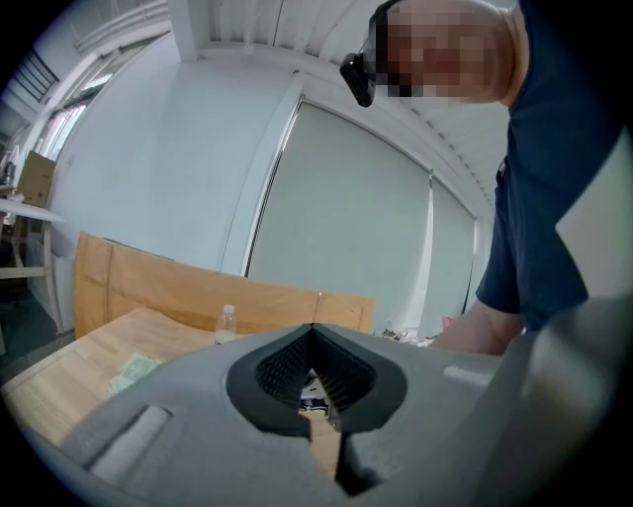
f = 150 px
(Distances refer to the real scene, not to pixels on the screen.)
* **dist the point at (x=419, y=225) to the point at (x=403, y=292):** 0.76 meters
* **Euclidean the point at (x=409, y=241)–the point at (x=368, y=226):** 0.56 meters
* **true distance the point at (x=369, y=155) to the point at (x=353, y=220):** 0.70 meters
